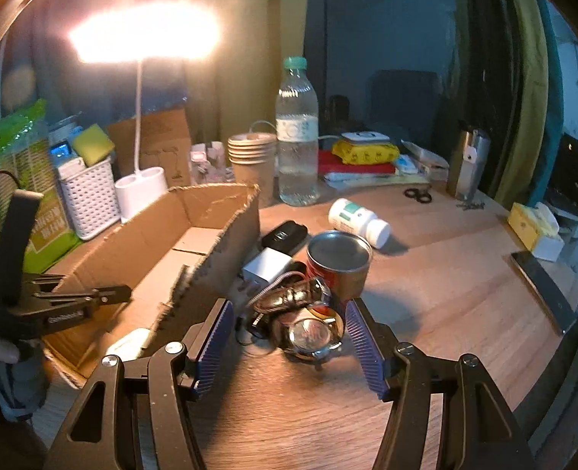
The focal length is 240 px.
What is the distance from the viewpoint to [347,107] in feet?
1.866

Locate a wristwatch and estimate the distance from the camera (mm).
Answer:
(312, 330), 164 mm

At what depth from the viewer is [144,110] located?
358mm

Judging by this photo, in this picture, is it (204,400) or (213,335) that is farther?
(204,400)

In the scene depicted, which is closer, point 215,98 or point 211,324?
point 211,324

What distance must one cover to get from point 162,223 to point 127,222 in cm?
5.6

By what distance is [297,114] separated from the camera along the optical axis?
0.294 meters

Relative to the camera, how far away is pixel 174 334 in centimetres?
12.8

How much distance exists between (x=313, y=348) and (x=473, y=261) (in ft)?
0.838

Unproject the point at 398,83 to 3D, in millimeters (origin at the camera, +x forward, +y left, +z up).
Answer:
(579, -348, 486)

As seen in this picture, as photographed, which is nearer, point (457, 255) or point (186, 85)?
point (457, 255)

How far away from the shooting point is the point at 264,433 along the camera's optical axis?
0.116m

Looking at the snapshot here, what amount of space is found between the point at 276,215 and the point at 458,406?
331mm

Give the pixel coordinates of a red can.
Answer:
(338, 262)

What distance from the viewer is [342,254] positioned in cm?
18.5

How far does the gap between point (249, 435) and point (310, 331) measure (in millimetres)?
91

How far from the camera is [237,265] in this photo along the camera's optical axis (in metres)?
0.236

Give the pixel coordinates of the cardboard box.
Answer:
(216, 235)

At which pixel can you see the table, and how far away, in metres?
(445,296), 0.210 metres

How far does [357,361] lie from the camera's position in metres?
0.163

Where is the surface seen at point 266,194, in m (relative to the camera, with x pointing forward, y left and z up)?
(0.363, 0.034, 0.064)
